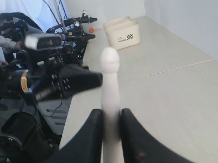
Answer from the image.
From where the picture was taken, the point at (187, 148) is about 44.9 centimeters away.
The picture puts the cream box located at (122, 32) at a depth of 118.7 centimeters.
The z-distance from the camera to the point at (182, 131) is 49.6 centimeters.
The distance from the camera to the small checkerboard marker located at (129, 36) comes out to 119.6 centimeters.
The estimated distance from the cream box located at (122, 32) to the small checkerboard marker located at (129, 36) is 5.7 centimeters.
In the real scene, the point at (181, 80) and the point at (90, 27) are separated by 151.1 centimeters, point to point.
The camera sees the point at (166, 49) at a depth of 100.7 centimeters.
